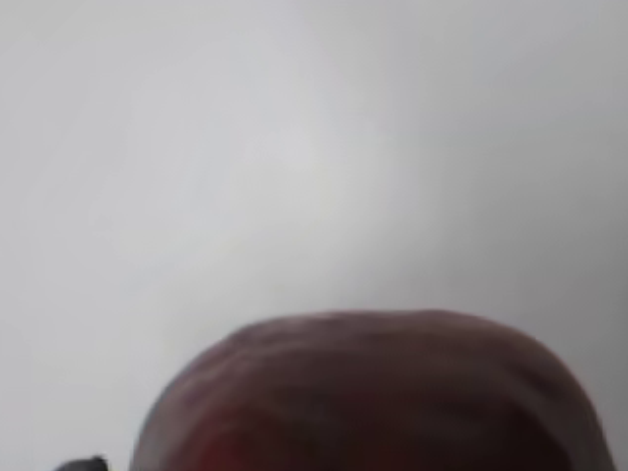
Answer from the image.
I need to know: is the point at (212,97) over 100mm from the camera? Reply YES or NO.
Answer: YES
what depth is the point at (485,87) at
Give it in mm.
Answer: 224mm
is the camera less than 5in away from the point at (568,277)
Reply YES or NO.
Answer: NO
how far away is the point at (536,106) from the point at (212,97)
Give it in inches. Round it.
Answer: 3in
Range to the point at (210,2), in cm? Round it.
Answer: 23cm
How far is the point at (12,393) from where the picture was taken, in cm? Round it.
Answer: 24cm
